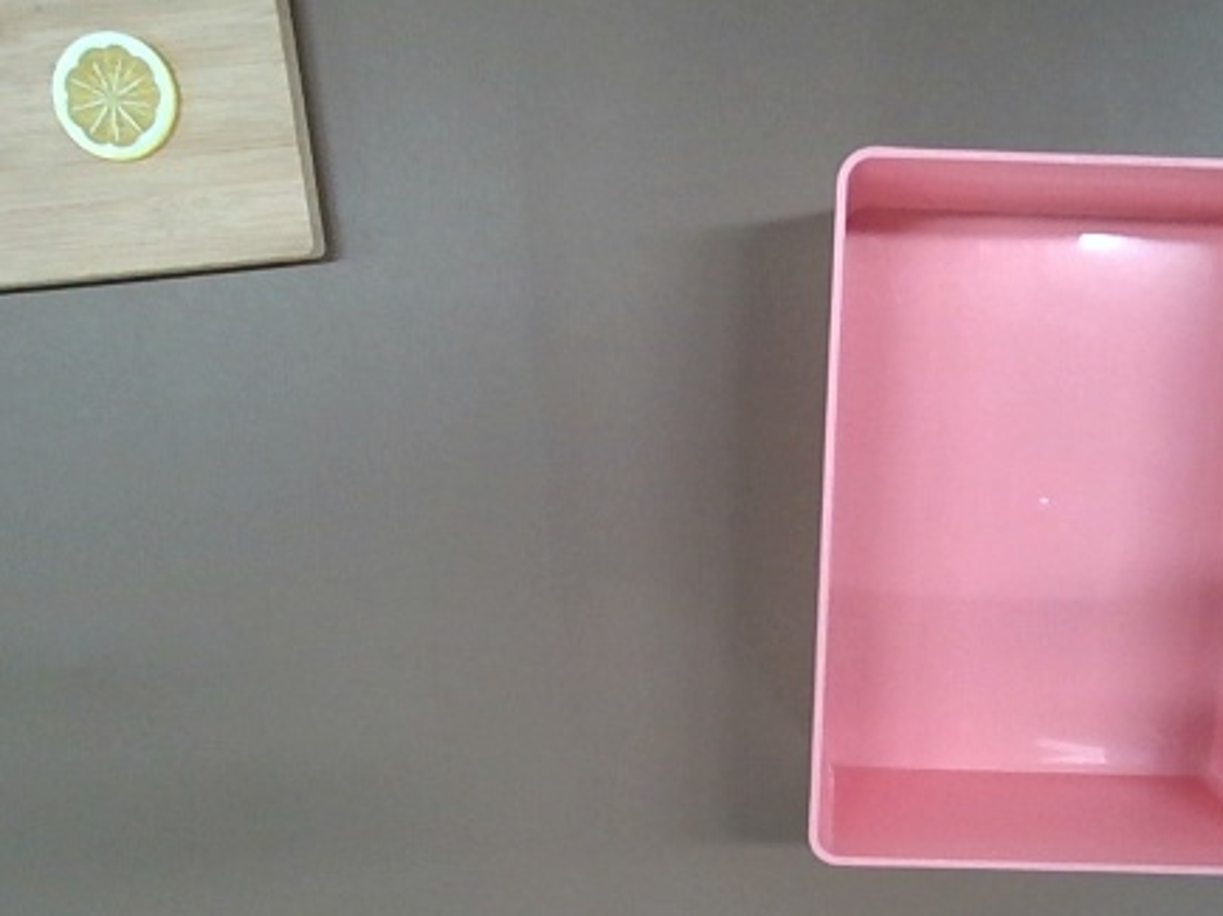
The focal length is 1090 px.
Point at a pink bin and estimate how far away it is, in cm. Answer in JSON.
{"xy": [1111, 367], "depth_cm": 56.5}
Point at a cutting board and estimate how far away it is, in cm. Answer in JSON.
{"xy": [32, 212], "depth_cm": 53.9}
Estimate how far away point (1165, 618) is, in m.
0.591
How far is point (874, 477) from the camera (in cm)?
57.7
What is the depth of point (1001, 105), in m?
0.538
